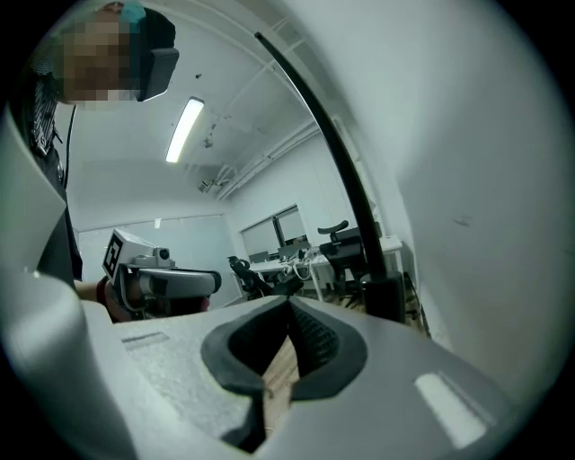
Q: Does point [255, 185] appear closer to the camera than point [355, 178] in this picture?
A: No
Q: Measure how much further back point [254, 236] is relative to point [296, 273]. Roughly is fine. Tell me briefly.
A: By about 172 cm.
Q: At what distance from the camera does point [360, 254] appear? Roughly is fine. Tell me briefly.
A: Roughly 144 cm.
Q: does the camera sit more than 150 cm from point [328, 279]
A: Yes
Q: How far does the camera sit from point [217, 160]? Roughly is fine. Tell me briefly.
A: 314 cm from the camera.
